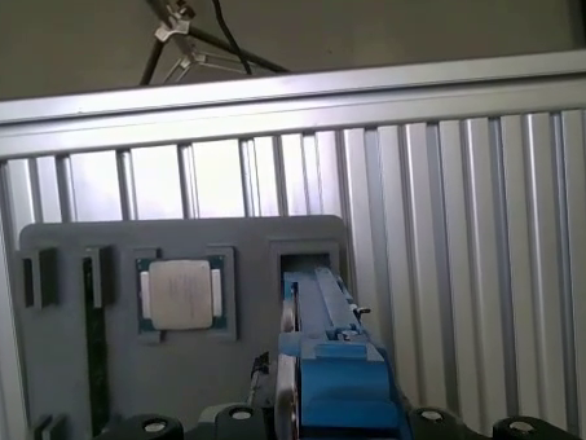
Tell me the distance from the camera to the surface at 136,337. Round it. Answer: 12 inches
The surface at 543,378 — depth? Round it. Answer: 13 inches
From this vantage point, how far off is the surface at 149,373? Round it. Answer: 13 inches
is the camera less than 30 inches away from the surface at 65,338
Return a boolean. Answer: true
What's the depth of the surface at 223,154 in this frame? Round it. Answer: 13 inches
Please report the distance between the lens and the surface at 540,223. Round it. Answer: 13 inches
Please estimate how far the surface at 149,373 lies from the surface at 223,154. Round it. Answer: 6 inches
